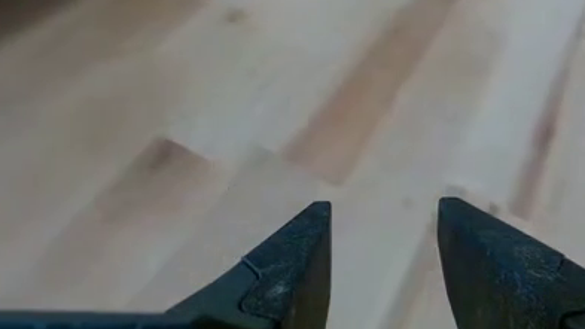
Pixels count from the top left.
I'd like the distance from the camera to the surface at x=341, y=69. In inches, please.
10.9 inches

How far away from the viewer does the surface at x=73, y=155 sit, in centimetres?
22.7 centimetres

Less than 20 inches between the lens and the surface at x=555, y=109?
yes

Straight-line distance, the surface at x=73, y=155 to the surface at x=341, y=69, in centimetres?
14.6 centimetres

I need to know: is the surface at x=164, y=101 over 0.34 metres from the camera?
no

